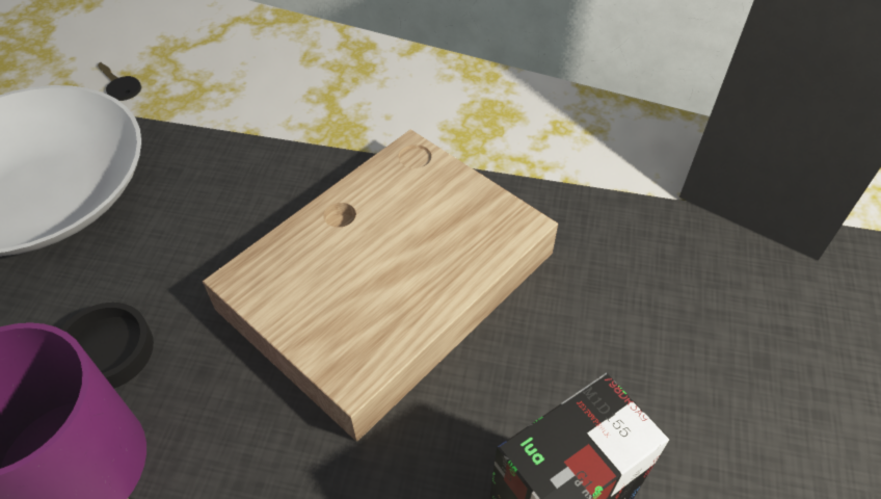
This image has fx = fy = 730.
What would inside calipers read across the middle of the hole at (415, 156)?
Roughly 0.9 in.

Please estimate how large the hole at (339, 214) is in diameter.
Roughly 0.8 in.

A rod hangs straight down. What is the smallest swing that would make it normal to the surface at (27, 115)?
Roughly 44°.

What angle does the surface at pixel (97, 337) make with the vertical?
Roughly 90°.

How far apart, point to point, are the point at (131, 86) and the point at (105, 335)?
Roughly 9.6 in.

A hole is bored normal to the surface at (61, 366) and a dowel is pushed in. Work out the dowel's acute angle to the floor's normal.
Roughly 90°.

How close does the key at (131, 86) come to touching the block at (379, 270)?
Roughly 8.7 in.

